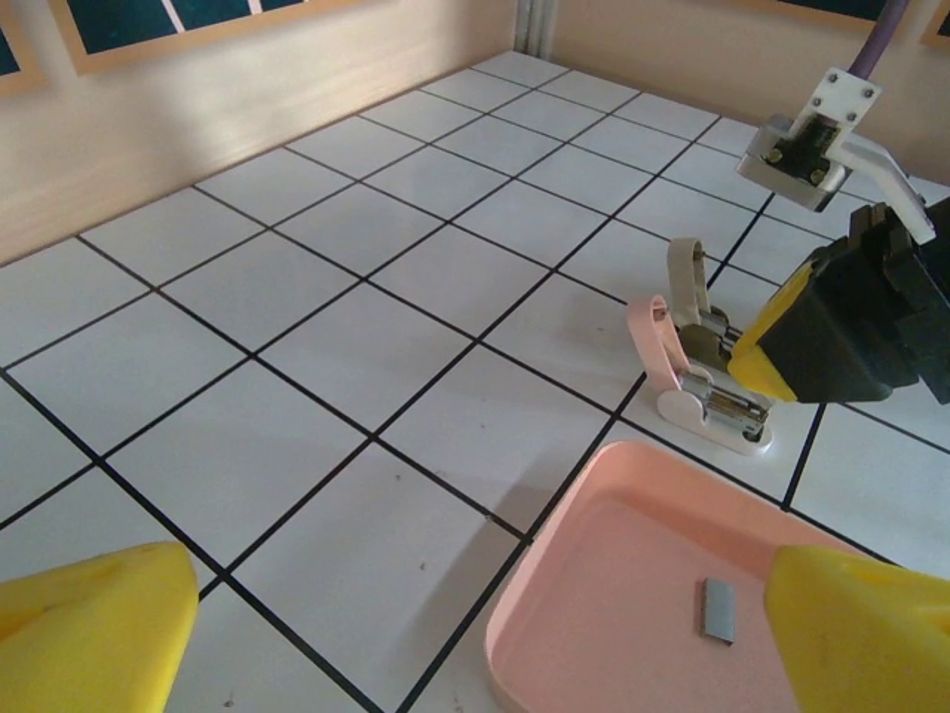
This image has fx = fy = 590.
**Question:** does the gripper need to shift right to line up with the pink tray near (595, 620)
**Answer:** yes

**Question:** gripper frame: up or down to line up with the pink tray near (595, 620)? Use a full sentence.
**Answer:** For pointing at the pink tray near (595, 620), the required vertical shift in gripper coordinates is down.

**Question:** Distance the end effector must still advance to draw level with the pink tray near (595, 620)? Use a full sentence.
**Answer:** In the gripper's forward direction, the gap from the tips to the pink tray near (595, 620) measures 0.113 meters.

